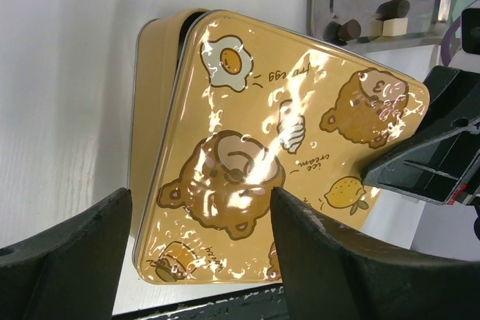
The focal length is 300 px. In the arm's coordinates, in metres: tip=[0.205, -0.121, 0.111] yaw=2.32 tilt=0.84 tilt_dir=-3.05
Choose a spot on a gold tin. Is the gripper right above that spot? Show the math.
Gold tin: pixel (269, 111)
Where the gripper would land: (164, 172)
Error right in the image ≈ 0.058 m
Error up in the image ≈ 0.035 m
Image right, in the arm's axes = (cos(yaw), sin(yaw)) = (cos(2.32), sin(2.32)) = (-0.681, 0.732)
Image up, in the arm's axes = (-sin(yaw), cos(yaw)) = (-0.732, -0.681)
Move = error right · image right + error up · image up = 0.058 · (-0.681, 0.732) + 0.035 · (-0.732, -0.681) = (-0.065, 0.019) m
Target = tip + move = (0.205, -0.121) + (-0.065, 0.019) = (0.140, -0.102) m
Distance to move = √((-0.065)² + 0.019²) = 0.068 m
Lined up (within 0.02 m)? 0.068 ≥ 0.02, so no
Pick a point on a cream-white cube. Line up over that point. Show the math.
Cream-white cube: pixel (393, 25)
Where the gripper would land: (164, 172)
Error right in the image ≈ 0.357 m
Error up in the image ≈ 0.118 m
Image right, in the arm's axes = (cos(yaw), sin(yaw)) = (cos(2.32), sin(2.32)) = (-0.681, 0.732)
Image up, in the arm's axes = (-sin(yaw), cos(yaw)) = (-0.732, -0.681)
Move = error right · image right + error up · image up = 0.357 · (-0.681, 0.732) + 0.118 · (-0.732, -0.681) = (-0.329, 0.181) m
Target = tip + move = (0.205, -0.121) + (-0.329, 0.181) = (-0.124, 0.060) m
Distance to move = √((-0.329)² + 0.181²) = 0.376 m
Lined up before moving (within 0.02 m)? 0.376 ≥ 0.02, so no
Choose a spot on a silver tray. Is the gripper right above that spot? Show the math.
Silver tray: pixel (338, 4)
Where the gripper would land: (164, 172)
Error right in the image ≈ 0.251 m
Error up in the image ≈ 0.132 m
Image right, in the arm's axes = (cos(yaw), sin(yaw)) = (cos(2.32), sin(2.32)) = (-0.681, 0.732)
Image up, in the arm's axes = (-sin(yaw), cos(yaw)) = (-0.732, -0.681)
Move = error right · image right + error up · image up = 0.251 · (-0.681, 0.732) + 0.132 · (-0.732, -0.681) = (-0.268, 0.094) m
Target = tip + move = (0.205, -0.121) + (-0.268, 0.094) = (-0.063, -0.027) m
Distance to move = √((-0.268)² + 0.094²) = 0.284 m
Lined up (within 0.02 m)? 0.284 ≥ 0.02, so no
